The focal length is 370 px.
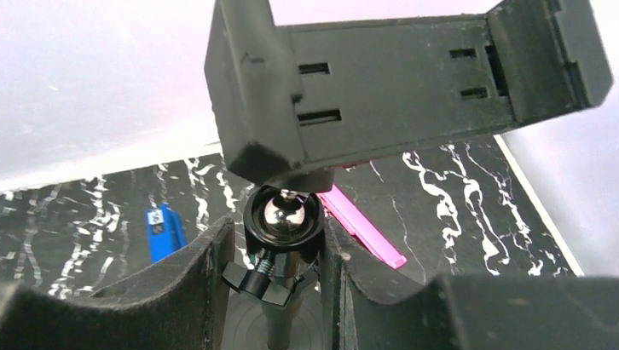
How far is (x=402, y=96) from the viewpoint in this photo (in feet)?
0.281

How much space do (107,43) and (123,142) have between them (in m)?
0.143

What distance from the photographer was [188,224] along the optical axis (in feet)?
1.390

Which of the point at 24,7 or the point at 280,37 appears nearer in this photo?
the point at 280,37

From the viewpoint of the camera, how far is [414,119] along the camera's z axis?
0.087 m

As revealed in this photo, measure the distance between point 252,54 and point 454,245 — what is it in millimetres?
389

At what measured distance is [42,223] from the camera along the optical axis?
426mm

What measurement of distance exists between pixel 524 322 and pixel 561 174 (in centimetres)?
48.0

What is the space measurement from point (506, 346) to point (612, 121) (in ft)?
1.422

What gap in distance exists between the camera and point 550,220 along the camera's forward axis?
0.423 meters

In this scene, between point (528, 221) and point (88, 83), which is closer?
point (88, 83)

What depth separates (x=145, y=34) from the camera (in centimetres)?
34.8

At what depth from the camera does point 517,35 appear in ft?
0.299

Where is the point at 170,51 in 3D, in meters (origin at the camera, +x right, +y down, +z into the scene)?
(-0.142, -0.125, 0.370)

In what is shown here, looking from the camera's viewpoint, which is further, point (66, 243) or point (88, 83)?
point (66, 243)

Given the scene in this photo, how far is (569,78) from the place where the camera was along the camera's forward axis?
0.268ft

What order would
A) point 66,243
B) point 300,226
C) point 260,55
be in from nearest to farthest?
point 260,55 < point 300,226 < point 66,243

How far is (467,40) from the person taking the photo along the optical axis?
9.5cm

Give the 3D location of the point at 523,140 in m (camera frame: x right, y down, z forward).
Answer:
(0.267, -0.043, 0.471)

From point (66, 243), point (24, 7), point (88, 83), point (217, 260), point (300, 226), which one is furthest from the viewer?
point (66, 243)

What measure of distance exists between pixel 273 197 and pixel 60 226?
0.409m

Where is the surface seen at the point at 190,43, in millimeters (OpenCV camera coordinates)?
(-120, -133, 368)

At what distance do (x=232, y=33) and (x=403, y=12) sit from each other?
381 millimetres
